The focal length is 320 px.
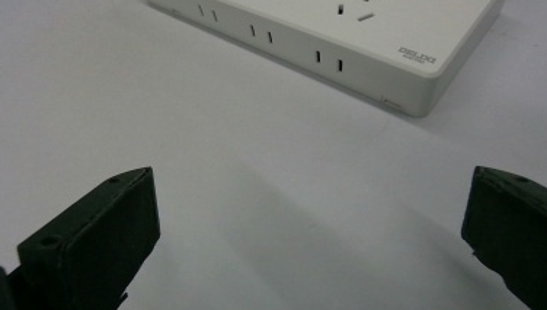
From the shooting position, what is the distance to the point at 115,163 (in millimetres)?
157

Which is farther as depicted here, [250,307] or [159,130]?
[159,130]

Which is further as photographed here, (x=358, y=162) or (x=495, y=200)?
(x=358, y=162)

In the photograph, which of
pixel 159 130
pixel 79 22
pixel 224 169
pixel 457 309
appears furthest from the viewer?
pixel 79 22

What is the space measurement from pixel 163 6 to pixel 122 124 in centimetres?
10.1

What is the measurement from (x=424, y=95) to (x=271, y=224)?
0.08 meters

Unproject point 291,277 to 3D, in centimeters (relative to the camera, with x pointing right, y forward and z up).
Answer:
(0.7, 11.3, -4.4)

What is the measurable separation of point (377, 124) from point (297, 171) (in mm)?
42

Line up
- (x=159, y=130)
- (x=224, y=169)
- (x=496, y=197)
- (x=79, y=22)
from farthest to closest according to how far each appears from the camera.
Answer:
(x=79, y=22) → (x=159, y=130) → (x=224, y=169) → (x=496, y=197)

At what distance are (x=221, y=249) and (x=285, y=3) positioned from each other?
0.404 feet

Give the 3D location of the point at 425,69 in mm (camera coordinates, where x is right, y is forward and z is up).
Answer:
(60, 123, 34)

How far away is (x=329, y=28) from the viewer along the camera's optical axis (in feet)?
0.48

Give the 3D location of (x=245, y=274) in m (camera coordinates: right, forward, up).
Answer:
(-0.010, 0.117, -0.044)

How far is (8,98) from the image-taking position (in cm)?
20.3

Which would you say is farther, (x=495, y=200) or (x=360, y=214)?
(x=360, y=214)

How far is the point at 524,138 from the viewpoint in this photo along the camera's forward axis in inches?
4.94

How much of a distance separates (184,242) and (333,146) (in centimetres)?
7.5

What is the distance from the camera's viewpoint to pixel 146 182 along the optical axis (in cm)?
8.2

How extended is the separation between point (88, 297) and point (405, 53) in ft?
0.43

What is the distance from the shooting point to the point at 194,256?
124mm

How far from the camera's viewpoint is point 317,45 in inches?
5.86

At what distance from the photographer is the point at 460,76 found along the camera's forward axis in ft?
0.48

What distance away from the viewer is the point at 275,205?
130 mm
